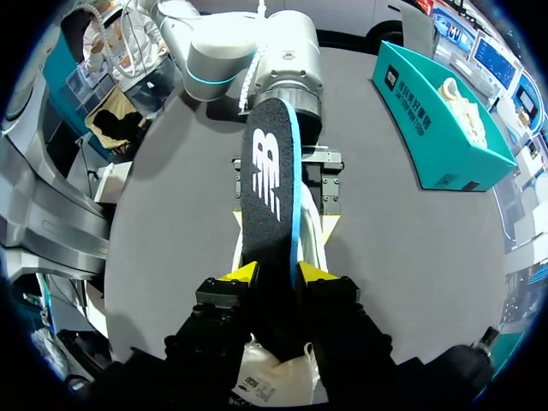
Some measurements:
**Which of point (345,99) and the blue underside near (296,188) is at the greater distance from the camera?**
I'd go with point (345,99).

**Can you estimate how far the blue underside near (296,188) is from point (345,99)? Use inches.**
It comes to 14.5 inches.

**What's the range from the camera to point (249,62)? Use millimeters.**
About 233 millimeters.

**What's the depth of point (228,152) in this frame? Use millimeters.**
Its depth is about 312 millimeters.

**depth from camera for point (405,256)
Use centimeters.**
Its depth is about 21.2 centimeters.

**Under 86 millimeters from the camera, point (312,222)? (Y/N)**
N

